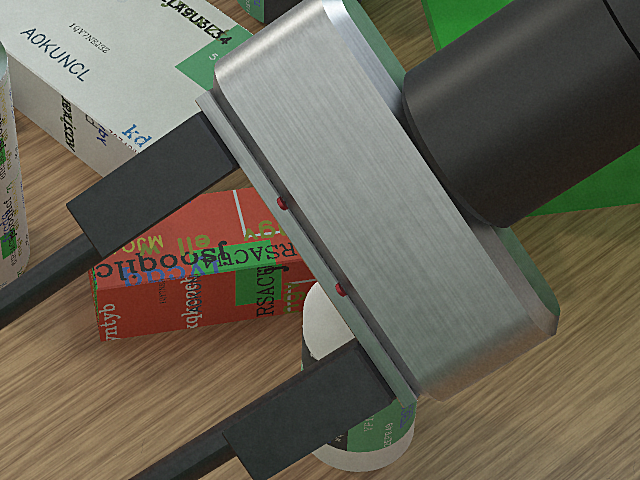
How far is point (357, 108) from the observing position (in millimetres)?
677

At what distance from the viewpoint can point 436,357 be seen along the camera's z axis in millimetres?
689

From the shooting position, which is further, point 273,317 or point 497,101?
point 273,317

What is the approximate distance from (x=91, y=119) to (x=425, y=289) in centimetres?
36.4

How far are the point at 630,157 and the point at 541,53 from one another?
374 mm

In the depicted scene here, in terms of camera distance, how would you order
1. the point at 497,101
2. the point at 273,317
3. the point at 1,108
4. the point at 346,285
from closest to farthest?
the point at 497,101 → the point at 346,285 → the point at 1,108 → the point at 273,317

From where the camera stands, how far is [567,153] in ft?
2.140

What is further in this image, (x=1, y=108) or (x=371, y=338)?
(x=1, y=108)

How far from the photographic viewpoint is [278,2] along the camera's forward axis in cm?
108.7

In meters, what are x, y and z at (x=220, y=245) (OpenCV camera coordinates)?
(-0.045, 0.002, 0.962)

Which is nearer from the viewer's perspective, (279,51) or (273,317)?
(279,51)

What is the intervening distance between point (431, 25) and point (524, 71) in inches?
18.27

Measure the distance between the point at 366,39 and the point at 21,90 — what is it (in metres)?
0.407

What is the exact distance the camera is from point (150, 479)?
2.394 ft

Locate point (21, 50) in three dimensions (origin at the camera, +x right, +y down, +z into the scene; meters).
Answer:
(-0.145, -0.092, 1.038)

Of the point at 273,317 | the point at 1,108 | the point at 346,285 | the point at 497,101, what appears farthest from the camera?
the point at 273,317

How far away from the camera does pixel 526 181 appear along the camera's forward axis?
2.159 ft

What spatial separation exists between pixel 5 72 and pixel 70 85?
12.3 cm

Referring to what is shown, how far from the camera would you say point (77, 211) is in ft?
2.323

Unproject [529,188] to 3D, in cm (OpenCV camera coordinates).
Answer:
(6.5, -1.6, 66.1)

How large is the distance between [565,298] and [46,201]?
0.253 m

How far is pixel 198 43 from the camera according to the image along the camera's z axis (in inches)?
41.13

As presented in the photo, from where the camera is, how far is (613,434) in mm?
947
